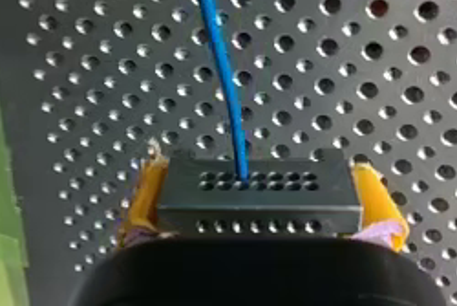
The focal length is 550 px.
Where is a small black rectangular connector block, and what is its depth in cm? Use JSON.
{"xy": [295, 198], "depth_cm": 10.8}
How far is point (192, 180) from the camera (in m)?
0.115
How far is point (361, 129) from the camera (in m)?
0.269
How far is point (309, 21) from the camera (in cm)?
25.0
